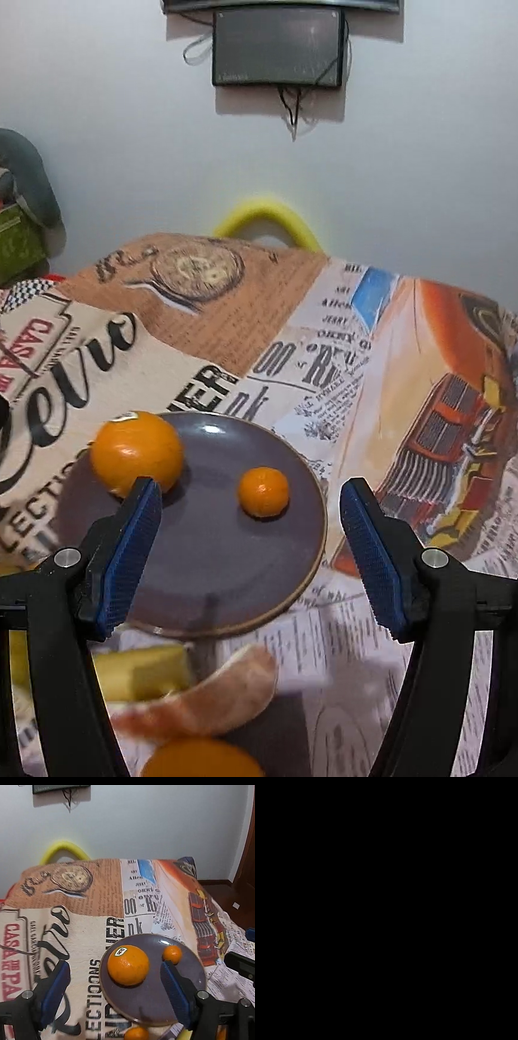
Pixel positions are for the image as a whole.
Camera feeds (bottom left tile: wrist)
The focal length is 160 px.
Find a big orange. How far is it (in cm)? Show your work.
Position in the image: (128, 965)
Edges: (109, 956), (146, 975)
Size in pixels = sqrt((146 - 109)**2 + (975 - 956)**2) = 42 px
True size ~ 6.5 cm
Distance = focal length * true size / size in pixels = 160 * 6.5 / 42 = 24.8 cm
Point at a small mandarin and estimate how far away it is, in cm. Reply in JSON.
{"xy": [172, 954], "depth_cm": 28.0}
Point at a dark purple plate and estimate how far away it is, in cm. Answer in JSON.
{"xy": [155, 998], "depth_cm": 23.4}
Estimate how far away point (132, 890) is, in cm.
45.3
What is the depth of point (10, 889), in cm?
56.5
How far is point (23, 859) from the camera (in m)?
1.024
